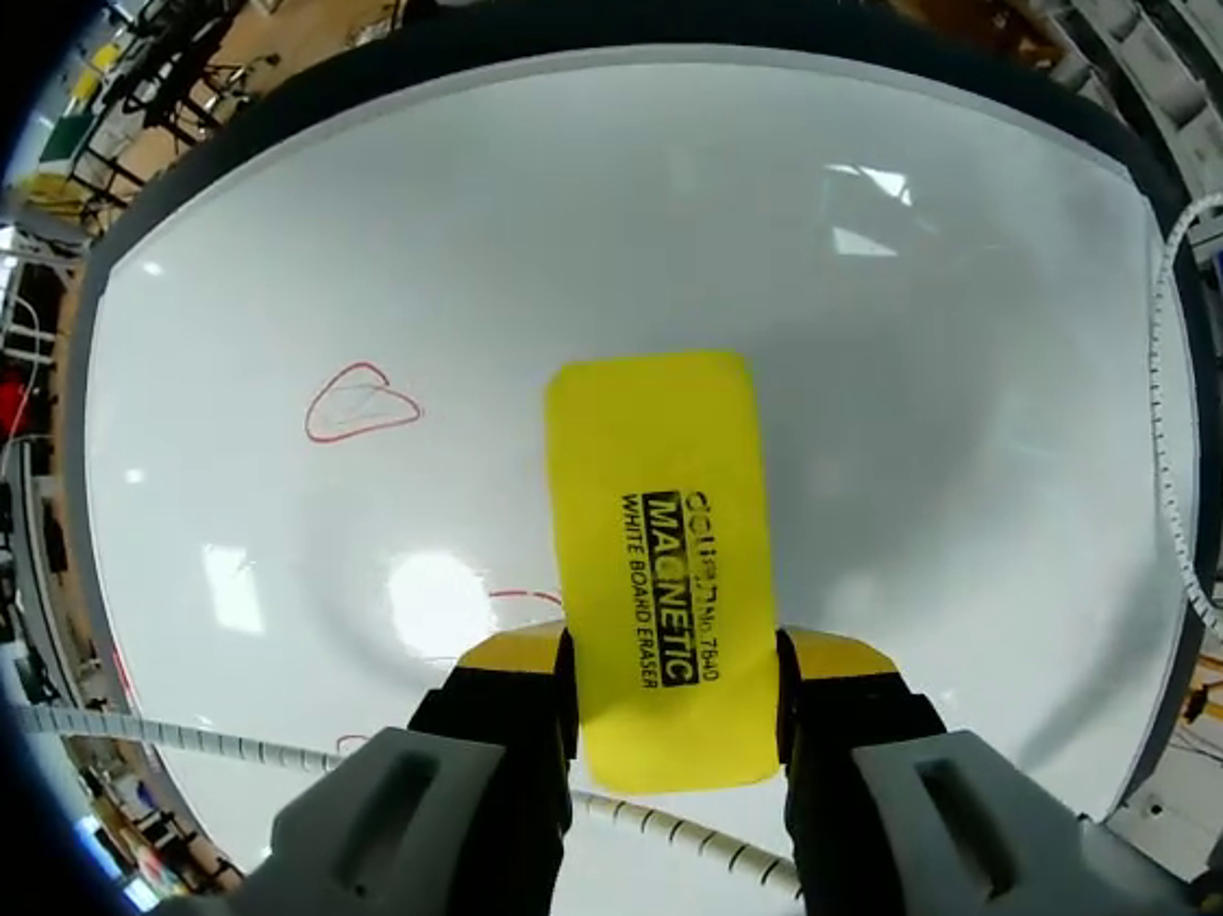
1. Planning a pinch grasp on the yellow eraser: how wide is it? Spell it out.
Five centimetres.
